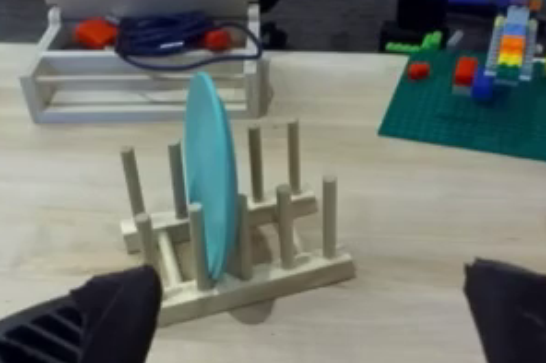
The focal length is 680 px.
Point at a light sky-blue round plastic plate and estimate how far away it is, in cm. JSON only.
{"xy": [209, 148], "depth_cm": 35.4}
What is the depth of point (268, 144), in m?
0.52
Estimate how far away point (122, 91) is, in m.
0.56
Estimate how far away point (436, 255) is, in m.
0.42
